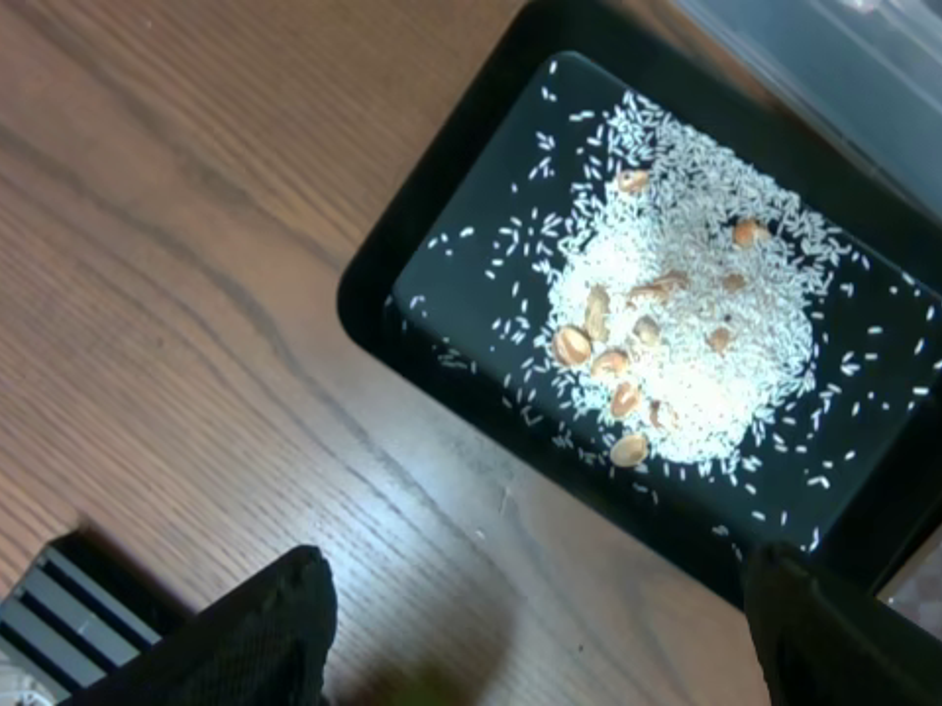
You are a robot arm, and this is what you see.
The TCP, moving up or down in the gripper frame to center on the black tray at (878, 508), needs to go 5 inches down.
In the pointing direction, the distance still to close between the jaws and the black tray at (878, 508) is 7 inches.
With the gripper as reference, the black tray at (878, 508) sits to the right.
